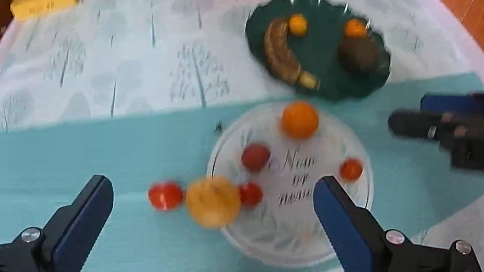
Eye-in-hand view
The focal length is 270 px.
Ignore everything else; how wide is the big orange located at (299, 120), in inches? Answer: Something like 2 inches.
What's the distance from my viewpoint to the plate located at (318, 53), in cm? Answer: Maybe 40 centimeters.
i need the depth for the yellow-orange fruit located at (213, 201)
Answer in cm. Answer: 24 centimeters or so.
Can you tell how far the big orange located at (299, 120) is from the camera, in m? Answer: The big orange located at (299, 120) sits about 0.30 meters away.
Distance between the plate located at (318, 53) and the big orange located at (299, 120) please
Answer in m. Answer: Close to 0.15 meters.
